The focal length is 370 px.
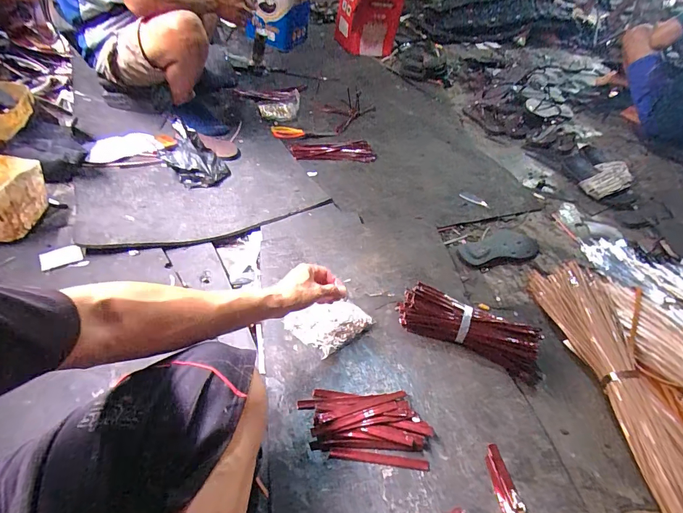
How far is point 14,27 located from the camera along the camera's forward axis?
1.226m

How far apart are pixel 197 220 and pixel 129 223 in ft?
0.492

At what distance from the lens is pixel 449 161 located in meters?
1.231

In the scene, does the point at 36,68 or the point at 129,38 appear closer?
the point at 129,38

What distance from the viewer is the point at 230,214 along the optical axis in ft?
3.108

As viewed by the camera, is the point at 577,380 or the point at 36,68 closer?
the point at 577,380

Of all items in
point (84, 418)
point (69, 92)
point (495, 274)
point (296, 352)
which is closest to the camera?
point (84, 418)

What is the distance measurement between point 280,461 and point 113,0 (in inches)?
44.70

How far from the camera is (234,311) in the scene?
492 mm

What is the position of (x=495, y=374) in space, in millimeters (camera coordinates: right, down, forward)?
(275, 211, 662)

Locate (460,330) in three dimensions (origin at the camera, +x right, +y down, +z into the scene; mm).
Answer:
(218, 136, 677)

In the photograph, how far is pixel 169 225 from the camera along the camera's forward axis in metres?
0.892

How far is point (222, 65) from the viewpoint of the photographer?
162.5 centimetres

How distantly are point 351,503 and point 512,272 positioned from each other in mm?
631

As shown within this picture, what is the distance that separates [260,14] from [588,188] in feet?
4.670

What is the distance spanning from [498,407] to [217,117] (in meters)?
1.341

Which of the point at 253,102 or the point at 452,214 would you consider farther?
the point at 253,102

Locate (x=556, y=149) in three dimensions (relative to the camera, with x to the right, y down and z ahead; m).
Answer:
(0.793, -0.393, 1.367)

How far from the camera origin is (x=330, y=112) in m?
1.444

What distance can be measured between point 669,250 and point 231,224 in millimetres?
1171

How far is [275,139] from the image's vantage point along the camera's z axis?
4.100ft

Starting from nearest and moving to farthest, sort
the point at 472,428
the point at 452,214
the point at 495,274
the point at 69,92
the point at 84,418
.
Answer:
the point at 84,418, the point at 472,428, the point at 495,274, the point at 452,214, the point at 69,92

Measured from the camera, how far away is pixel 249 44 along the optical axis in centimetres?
159.5
